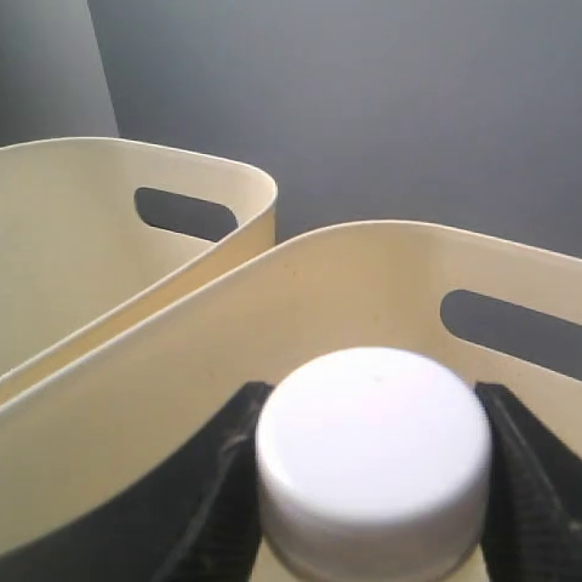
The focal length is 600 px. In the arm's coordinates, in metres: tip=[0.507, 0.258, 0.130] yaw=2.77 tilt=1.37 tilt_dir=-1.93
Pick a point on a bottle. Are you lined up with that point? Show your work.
Bottle: pixel (374, 458)
Spot straight below the gripper: (376, 423)
Offset right in the picture: about 0.001 m
Offset up in the picture: about -0.023 m
Picture right, in the arm's axes = (cos(yaw), sin(yaw)) = (cos(2.77), sin(2.77)) = (-0.932, 0.363)
Picture up, in the arm's axes = (-sin(yaw), cos(yaw)) = (-0.363, -0.932)
Move = offset right * picture right + offset up * picture up = 0.001 * (-0.932, 0.363) + (-0.023) * (-0.363, -0.932) = (0.007, 0.022) m
Target = tip + move = (0.507, 0.258) + (0.007, 0.022) = (0.514, 0.280) m
Distance to move = sqrt(0.007^2 + 0.022^2) = 0.023 m
Lined up (within 0.02 m)? 0.023 >= 0.02, so no
